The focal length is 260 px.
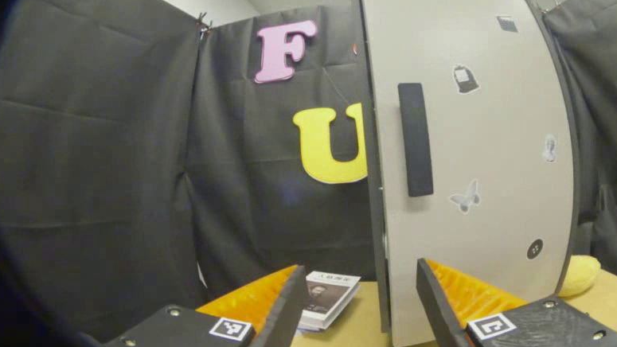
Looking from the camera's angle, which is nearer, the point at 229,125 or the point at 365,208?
the point at 365,208

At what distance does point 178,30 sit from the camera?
36.82 inches

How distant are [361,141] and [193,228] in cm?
84.4

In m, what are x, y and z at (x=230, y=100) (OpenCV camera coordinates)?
(-0.355, -0.348, 1.045)

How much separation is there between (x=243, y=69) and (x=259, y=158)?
1.545ft

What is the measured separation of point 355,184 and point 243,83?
0.690 m

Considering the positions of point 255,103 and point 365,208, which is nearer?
point 365,208

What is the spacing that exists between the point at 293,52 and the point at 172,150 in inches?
27.72

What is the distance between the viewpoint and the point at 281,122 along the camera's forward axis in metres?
0.993

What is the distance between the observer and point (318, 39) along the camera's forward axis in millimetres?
974

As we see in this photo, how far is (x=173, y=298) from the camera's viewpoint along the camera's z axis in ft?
2.675

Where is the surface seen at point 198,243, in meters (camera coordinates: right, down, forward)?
(-0.507, 0.369, 1.045)

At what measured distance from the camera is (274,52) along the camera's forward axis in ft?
3.319

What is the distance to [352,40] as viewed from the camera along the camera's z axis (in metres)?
0.926

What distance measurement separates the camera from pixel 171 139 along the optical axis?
958 millimetres

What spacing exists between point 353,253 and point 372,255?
0.241ft

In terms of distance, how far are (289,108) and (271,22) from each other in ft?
1.783

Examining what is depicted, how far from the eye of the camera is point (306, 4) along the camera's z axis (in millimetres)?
2193

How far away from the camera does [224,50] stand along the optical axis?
3.507ft

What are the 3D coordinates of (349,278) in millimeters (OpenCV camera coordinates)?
(115, 383, 745)
